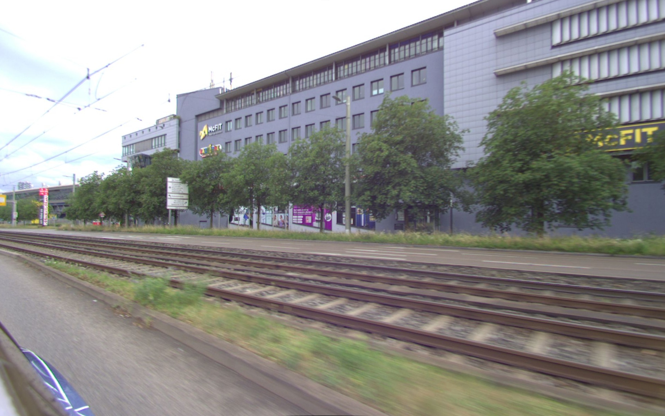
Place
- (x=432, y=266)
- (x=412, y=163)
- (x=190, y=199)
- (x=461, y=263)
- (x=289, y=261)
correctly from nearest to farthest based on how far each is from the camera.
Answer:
(x=432, y=266) < (x=461, y=263) < (x=289, y=261) < (x=412, y=163) < (x=190, y=199)

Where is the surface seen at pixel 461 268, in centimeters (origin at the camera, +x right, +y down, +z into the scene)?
(362, 161, 929)

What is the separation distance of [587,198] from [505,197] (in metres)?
3.72

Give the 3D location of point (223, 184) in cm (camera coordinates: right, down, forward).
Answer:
(-1192, -244, 3982)

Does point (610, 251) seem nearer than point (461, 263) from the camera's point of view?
No

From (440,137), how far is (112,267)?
66.4ft

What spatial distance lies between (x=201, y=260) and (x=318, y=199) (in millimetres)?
17203

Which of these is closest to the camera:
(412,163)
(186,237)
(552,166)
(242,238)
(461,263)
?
(461,263)

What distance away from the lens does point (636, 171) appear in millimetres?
17320

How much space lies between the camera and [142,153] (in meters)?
75.2

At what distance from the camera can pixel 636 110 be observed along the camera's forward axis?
2528 cm

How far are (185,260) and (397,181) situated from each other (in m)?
14.5

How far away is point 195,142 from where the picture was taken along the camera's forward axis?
64.9 meters

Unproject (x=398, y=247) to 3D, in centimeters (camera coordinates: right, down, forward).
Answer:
(437, 244, 2135)

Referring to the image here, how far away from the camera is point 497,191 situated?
64.3 feet

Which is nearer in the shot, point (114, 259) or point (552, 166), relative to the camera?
point (114, 259)

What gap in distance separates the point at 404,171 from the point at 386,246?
5052mm

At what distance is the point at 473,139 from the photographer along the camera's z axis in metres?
32.4

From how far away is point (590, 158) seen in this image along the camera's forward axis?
54.6 feet

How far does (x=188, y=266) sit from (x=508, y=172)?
53.3 ft

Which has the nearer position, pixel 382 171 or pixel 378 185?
pixel 382 171

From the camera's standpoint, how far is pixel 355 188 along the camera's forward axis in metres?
28.9

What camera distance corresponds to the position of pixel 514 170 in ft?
61.1
